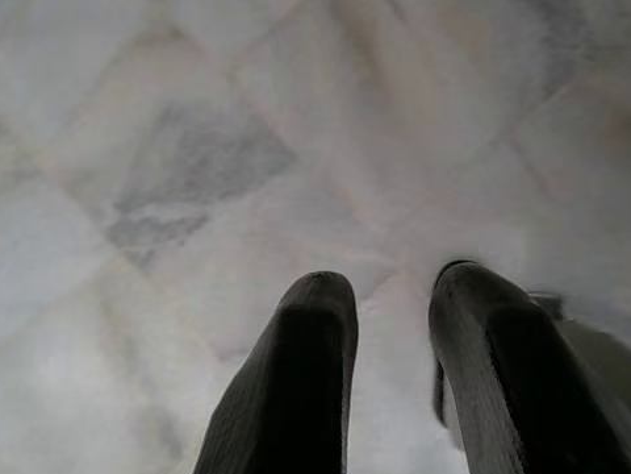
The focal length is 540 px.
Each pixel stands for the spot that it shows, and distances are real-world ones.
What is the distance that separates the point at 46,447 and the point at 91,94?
481mm

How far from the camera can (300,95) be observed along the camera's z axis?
2.220 ft

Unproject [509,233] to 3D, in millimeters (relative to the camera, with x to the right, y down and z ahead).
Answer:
(234, -4, 631)

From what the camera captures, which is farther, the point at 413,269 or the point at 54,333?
the point at 54,333

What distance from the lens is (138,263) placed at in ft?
2.363

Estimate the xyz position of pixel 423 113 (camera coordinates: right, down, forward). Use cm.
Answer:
(13.3, -15.0, 64.9)

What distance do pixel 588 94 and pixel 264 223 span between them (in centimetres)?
42.3

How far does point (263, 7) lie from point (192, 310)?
0.395 m

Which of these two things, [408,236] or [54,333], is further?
[54,333]

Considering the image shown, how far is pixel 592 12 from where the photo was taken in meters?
0.615

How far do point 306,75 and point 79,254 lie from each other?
0.382 metres

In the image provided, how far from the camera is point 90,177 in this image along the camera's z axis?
2.403ft

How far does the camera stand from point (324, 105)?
0.671 metres

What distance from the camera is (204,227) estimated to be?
0.702m

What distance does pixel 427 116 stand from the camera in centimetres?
64.8

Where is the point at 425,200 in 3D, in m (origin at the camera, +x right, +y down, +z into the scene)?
(0.135, -0.044, 0.649)

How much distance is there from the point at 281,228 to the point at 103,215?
0.796 ft

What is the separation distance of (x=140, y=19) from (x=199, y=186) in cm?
23.3

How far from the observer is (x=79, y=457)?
74.1cm

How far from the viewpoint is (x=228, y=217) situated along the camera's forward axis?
2.283 feet
